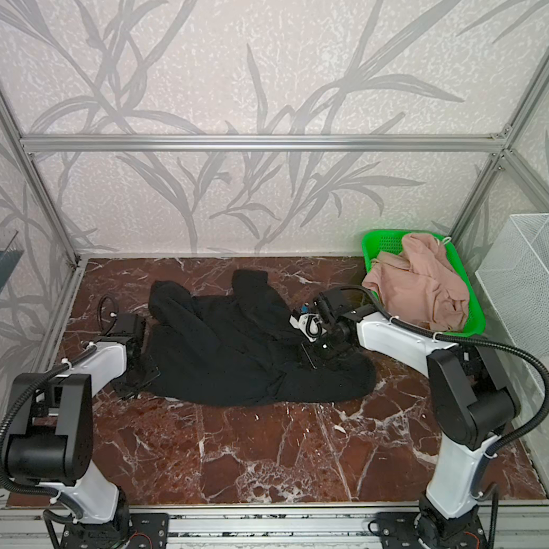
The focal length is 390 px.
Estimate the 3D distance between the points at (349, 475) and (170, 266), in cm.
76.2
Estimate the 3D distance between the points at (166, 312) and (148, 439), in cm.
32.8
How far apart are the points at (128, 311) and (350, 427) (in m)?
0.663
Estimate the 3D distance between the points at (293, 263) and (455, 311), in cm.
47.0
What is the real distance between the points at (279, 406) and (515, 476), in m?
0.514
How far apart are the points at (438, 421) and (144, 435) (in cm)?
61.8
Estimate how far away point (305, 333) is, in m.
0.882
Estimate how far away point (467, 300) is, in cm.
100.7
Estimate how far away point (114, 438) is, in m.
0.878
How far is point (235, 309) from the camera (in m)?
1.084
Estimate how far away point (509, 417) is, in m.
0.529
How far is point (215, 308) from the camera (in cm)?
108.7
